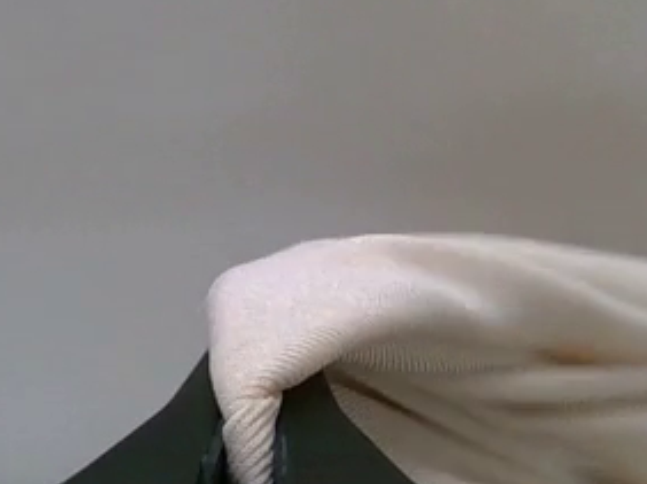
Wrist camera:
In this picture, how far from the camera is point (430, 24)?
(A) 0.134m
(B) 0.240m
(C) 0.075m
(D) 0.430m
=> (D) 0.430m
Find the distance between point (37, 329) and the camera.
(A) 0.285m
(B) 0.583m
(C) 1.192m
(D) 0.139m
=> (B) 0.583m
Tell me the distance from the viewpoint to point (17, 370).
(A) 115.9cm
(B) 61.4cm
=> (B) 61.4cm
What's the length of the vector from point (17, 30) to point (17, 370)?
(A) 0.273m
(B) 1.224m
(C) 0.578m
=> (A) 0.273m
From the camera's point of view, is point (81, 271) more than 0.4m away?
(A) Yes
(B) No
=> (A) Yes
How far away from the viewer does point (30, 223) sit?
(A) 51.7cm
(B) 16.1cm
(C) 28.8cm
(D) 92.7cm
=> (A) 51.7cm
